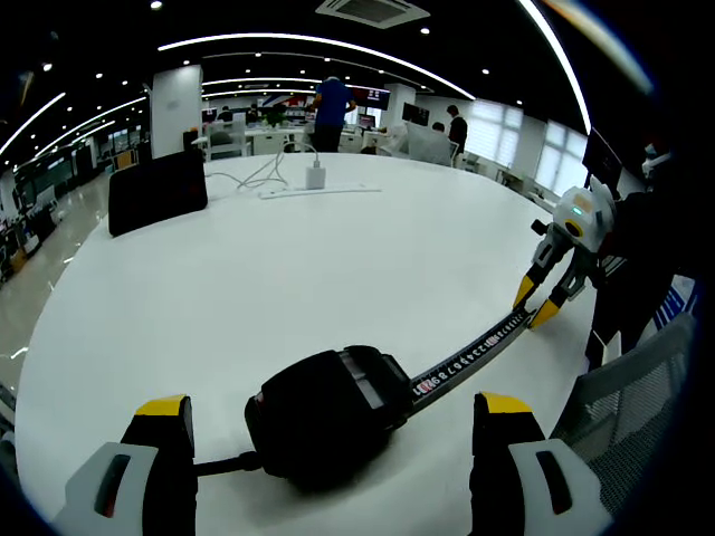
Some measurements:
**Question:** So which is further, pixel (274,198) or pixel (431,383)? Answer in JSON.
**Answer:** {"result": "pixel (274,198)"}

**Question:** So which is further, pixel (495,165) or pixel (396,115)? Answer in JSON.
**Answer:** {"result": "pixel (396,115)"}

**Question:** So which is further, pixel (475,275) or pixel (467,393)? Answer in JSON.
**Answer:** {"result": "pixel (475,275)"}

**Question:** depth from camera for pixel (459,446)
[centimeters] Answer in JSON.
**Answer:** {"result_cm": 13.0}

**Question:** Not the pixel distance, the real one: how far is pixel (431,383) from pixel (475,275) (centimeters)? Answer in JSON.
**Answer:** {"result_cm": 21.1}

